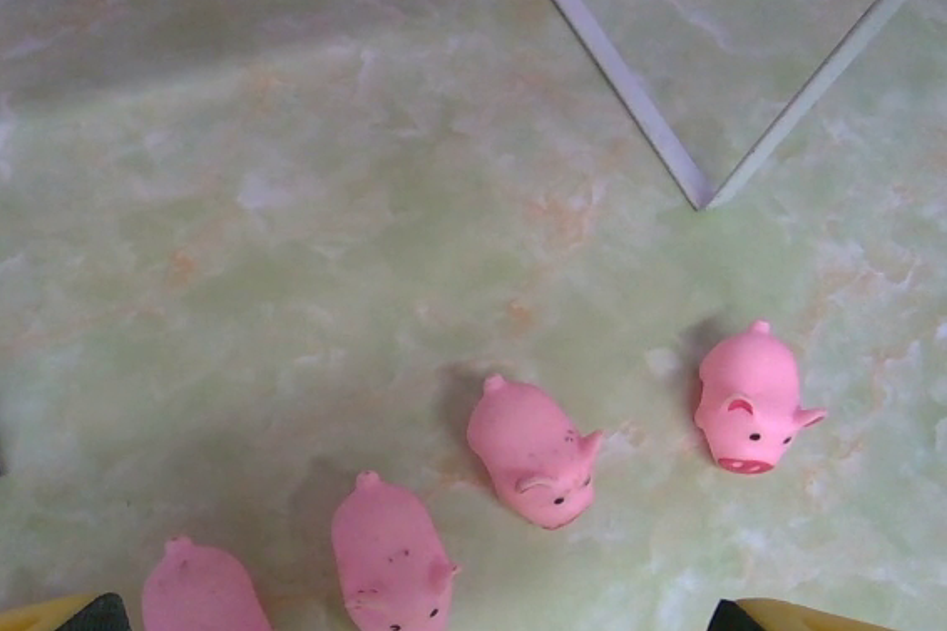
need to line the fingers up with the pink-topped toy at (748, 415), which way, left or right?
right
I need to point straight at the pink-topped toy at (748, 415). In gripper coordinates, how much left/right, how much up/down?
10.4 centimeters to the right; 3.8 centimeters down
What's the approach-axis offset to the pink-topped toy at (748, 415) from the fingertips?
11.0 centimeters
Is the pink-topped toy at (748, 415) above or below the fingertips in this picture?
above
